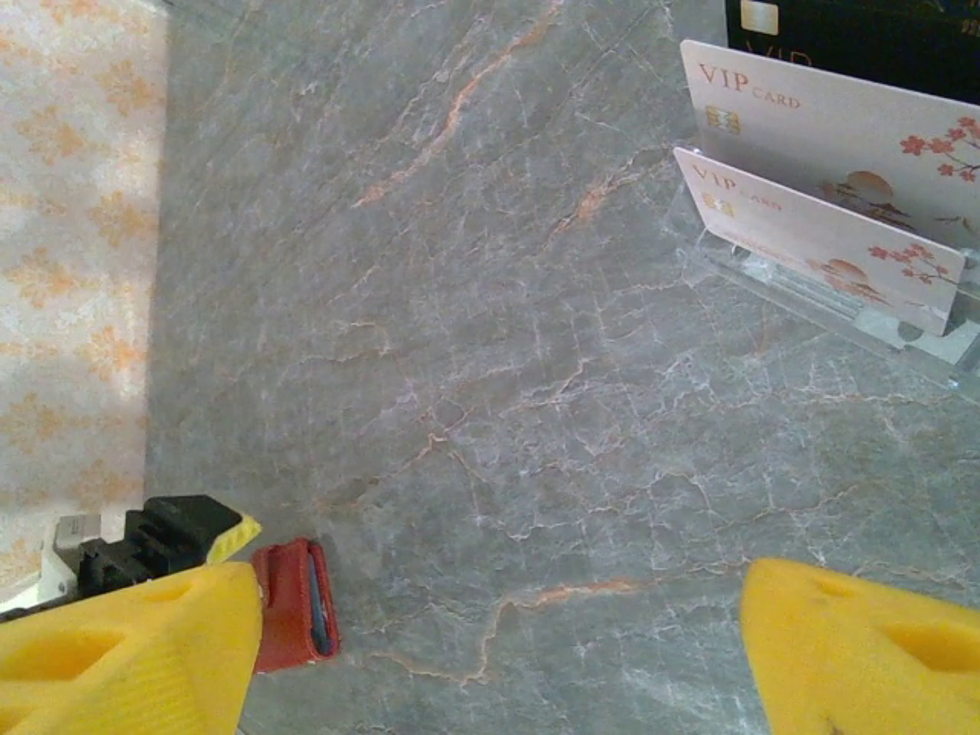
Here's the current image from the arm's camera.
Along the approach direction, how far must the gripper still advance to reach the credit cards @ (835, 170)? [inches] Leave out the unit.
4.1

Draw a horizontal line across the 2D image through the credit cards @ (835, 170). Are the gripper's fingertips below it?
yes

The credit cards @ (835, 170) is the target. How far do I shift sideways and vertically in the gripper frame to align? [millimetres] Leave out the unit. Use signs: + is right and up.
95, 48

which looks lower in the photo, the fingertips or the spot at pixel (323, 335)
the fingertips

